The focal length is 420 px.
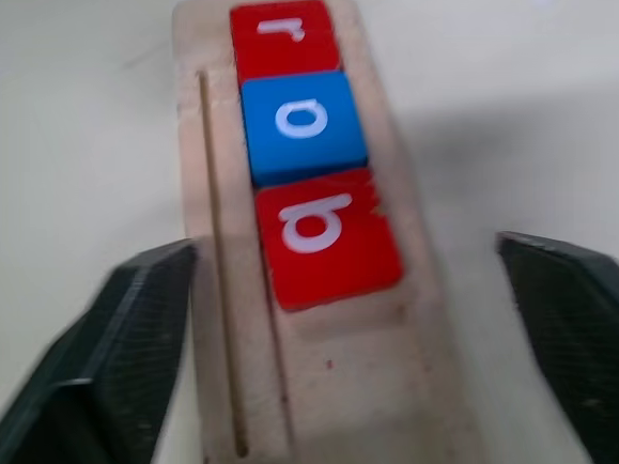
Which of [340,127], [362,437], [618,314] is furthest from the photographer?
[340,127]

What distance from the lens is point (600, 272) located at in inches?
2.78

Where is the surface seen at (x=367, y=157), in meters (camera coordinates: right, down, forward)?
(0.015, -0.020, 0.113)

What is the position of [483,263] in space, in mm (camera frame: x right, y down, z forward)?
(43, 8, 106)

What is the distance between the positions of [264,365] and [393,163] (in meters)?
0.063

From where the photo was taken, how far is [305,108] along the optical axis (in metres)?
0.117

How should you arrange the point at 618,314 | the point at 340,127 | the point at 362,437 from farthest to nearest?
the point at 340,127 → the point at 362,437 → the point at 618,314

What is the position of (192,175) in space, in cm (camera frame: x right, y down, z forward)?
(-3.2, -1.5, 11.5)

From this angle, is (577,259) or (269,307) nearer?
(577,259)

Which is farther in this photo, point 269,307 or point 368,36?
point 368,36

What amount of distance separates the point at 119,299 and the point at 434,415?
0.227 ft

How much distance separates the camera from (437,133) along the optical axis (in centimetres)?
12.3

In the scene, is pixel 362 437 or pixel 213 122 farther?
pixel 213 122

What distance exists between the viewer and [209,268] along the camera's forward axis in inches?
4.11

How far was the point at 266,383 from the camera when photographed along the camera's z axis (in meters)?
0.094

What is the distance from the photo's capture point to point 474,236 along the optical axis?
109 mm

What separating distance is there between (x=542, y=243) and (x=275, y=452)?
7.0cm

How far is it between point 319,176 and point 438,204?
0.033 m

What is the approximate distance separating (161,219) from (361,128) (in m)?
0.059

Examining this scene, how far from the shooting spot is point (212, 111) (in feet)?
0.400

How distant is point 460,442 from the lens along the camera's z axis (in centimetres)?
9.0

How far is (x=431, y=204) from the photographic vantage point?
0.113 m

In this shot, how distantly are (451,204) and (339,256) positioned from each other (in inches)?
1.43
